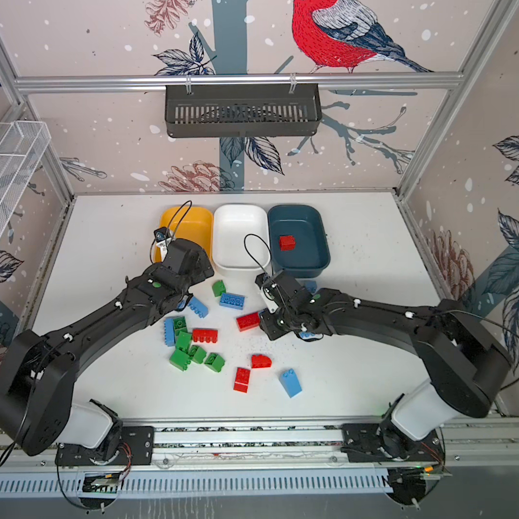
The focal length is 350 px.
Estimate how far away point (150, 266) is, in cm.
68.0
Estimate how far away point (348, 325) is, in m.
0.595
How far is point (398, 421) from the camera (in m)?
0.633
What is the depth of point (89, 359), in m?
0.484
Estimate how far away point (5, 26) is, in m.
0.853
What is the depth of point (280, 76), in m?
0.952
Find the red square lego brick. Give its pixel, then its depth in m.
(288, 242), 1.063 m
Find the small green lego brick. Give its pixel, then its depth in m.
(218, 287), 0.973 m
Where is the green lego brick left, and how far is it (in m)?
(181, 360), 0.849 m
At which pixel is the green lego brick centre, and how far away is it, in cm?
(183, 339), 87.7 cm
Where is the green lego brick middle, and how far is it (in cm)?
(197, 354), 85.2 cm
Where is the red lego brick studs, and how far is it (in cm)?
(199, 334), 87.8 cm
